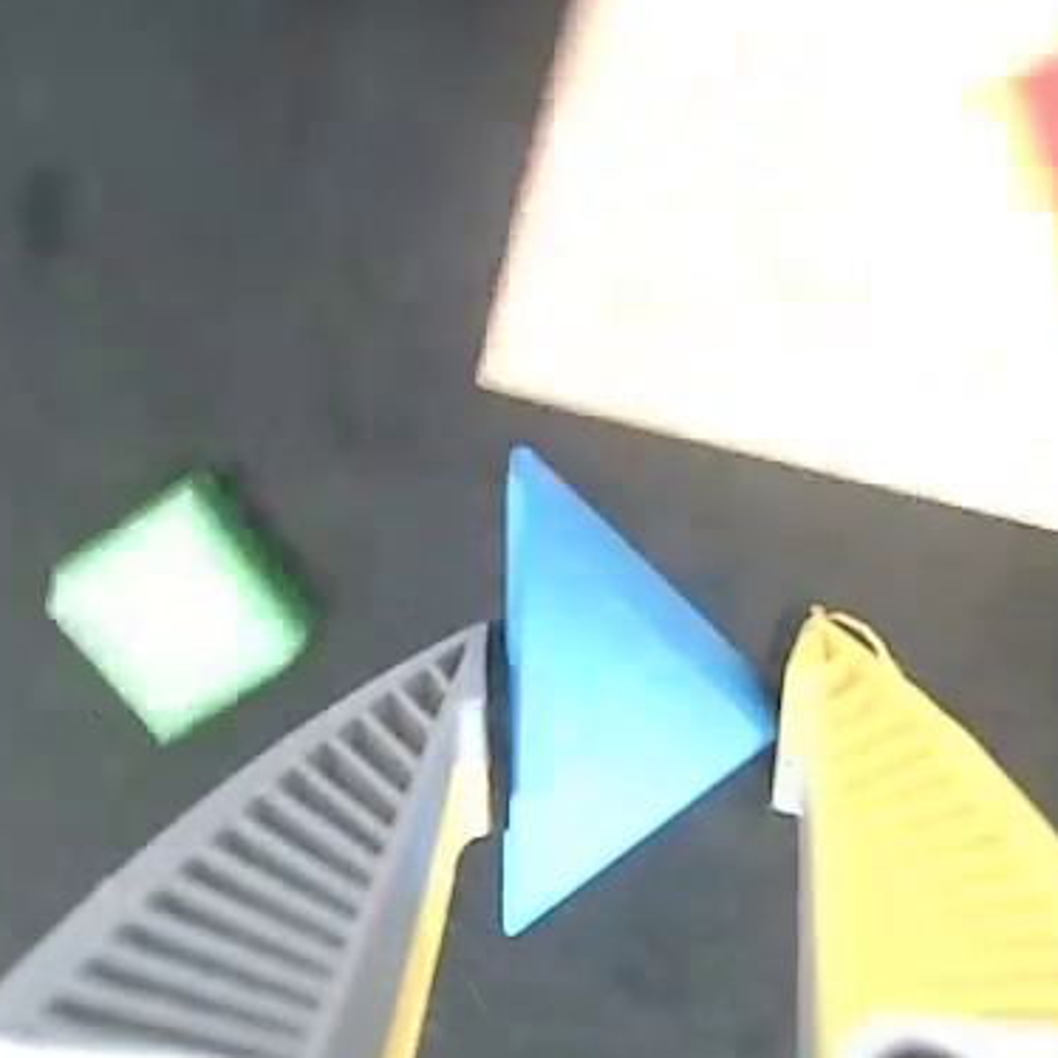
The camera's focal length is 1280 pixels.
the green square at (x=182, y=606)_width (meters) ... 0.043
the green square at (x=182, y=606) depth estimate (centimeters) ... 23.4
